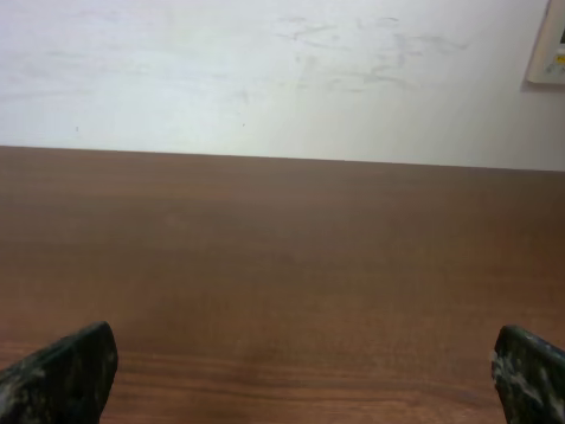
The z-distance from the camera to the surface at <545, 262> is 0.40 metres.
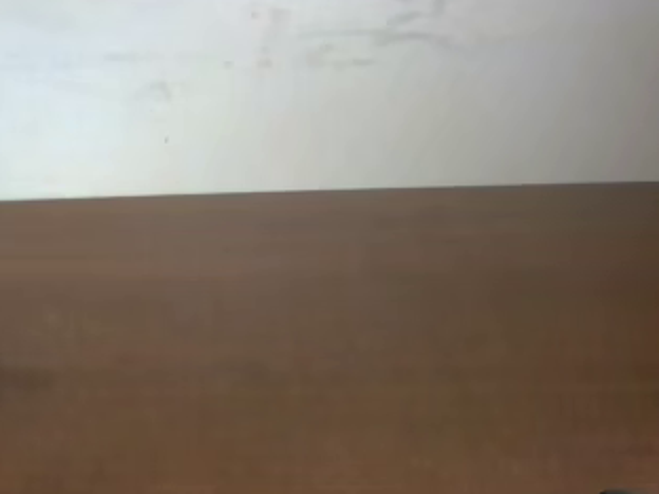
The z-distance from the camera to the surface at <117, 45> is 0.56 metres.
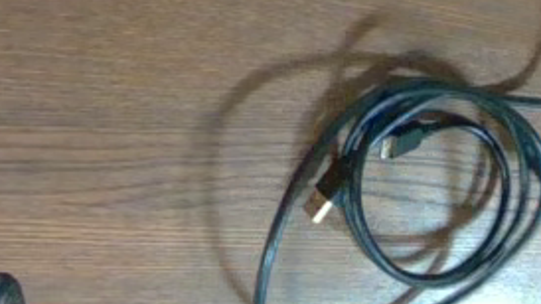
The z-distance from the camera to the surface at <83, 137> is 0.30 metres.
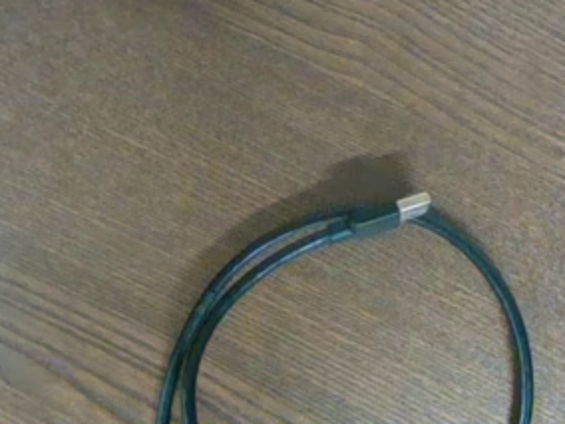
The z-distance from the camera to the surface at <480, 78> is 0.26 metres.
